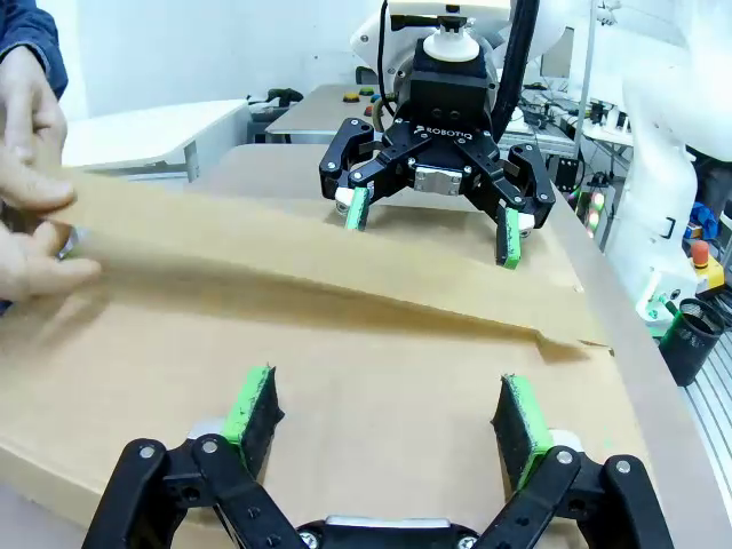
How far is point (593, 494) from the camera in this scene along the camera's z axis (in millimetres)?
86

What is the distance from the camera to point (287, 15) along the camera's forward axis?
2.90 meters

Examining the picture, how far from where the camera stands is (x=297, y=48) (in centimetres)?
309.7

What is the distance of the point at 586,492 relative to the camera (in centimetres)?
8.7

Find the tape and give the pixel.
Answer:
(287, 247)

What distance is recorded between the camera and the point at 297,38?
9.989ft
